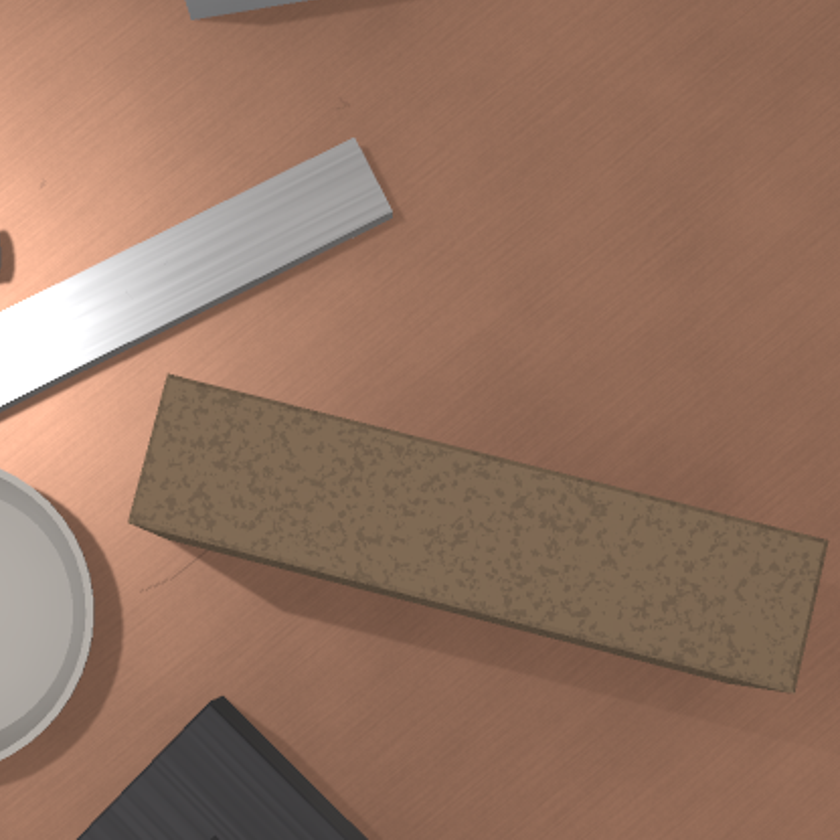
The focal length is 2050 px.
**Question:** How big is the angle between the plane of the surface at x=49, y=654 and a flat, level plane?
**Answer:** 0°.

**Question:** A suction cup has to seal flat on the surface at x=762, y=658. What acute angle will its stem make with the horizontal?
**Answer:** 90°.

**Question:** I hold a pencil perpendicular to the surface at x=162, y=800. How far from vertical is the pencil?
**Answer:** 0°.

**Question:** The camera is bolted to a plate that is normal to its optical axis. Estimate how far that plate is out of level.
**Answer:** 6°.

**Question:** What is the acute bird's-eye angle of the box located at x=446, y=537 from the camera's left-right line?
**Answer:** 14°.

